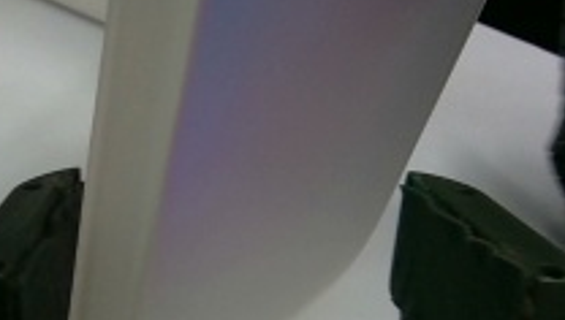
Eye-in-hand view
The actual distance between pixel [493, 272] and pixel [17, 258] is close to 62 mm.
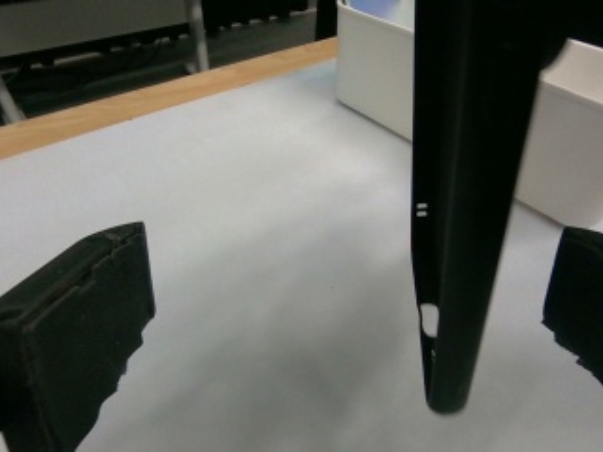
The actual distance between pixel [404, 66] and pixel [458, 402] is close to 287 mm.
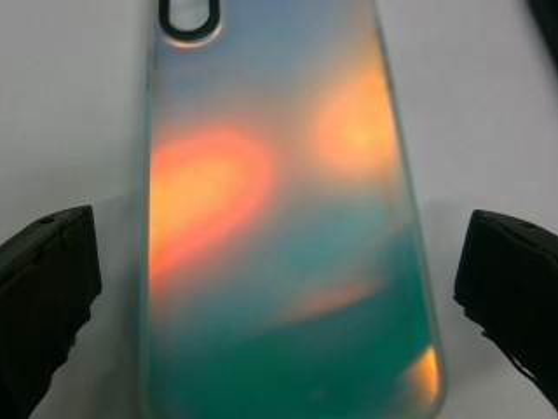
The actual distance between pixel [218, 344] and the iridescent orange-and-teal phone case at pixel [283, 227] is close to 36 mm.
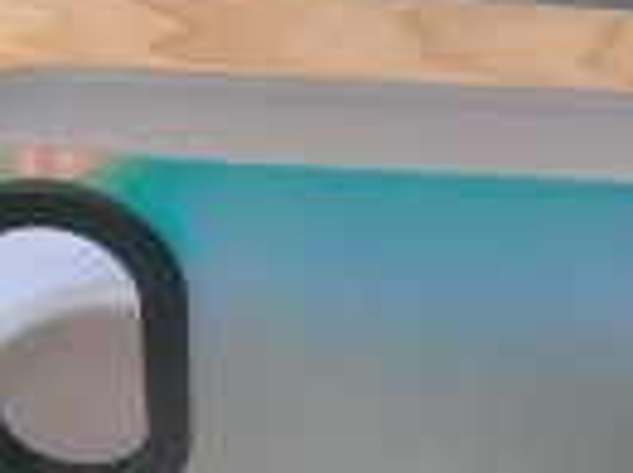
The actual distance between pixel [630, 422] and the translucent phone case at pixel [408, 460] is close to 16 mm.
